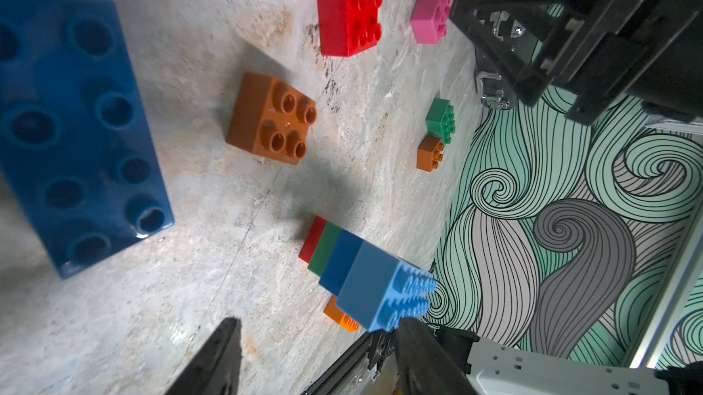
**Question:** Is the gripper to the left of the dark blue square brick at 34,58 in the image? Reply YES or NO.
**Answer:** NO.

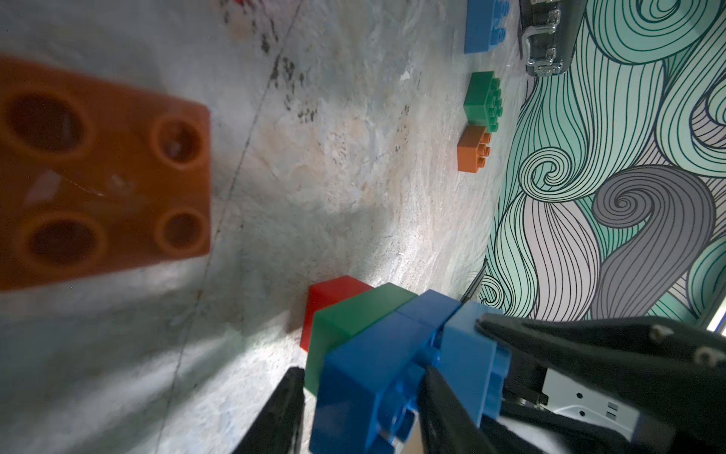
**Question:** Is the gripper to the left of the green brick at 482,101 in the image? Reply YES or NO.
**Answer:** YES.

